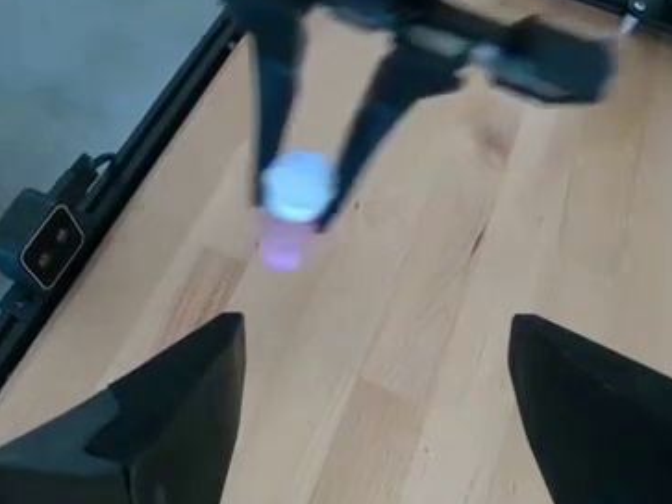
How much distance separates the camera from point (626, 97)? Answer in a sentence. The depth of point (626, 97) is 0.508 meters.
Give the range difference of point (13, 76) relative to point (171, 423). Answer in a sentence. Taking point (171, 423) as the reference, point (13, 76) is farther away by 1.374 meters.
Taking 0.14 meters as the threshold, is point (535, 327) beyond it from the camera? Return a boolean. false
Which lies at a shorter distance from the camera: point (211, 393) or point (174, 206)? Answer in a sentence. The nearer to the camera, of point (211, 393) and point (174, 206), is point (211, 393).
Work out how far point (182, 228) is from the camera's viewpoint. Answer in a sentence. The image puts point (182, 228) at a depth of 0.413 meters.
